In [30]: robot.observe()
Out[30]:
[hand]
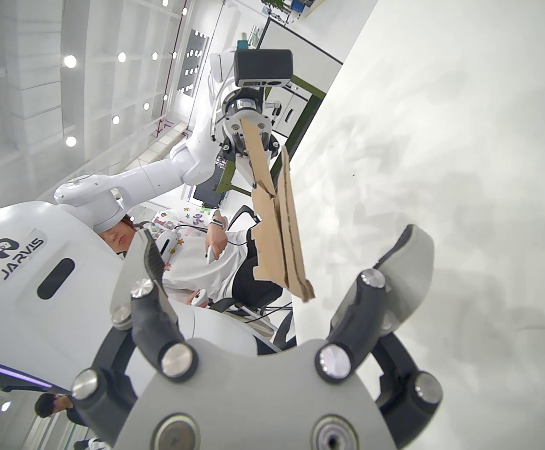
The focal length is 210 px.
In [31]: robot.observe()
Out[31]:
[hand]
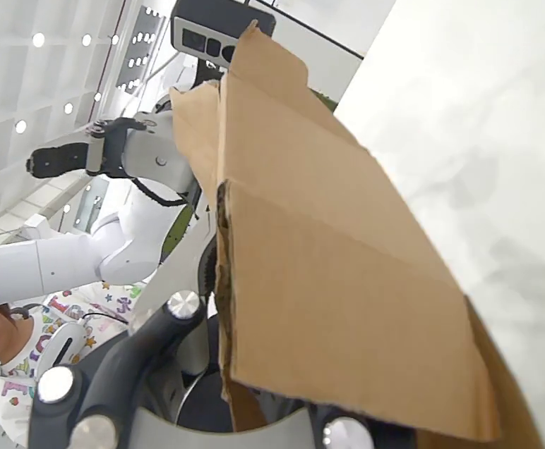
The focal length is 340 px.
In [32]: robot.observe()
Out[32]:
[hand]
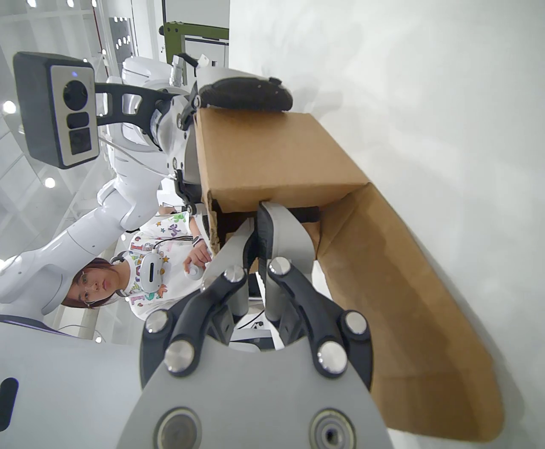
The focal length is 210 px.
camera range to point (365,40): 9.5 cm
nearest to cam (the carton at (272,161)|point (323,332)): Point (323,332)
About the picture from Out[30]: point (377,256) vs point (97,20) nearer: Point (377,256)
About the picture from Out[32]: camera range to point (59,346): 30.7 cm
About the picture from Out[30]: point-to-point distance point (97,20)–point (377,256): 574.3 cm
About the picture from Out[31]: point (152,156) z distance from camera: 24.5 cm
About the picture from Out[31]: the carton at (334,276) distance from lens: 7.9 cm
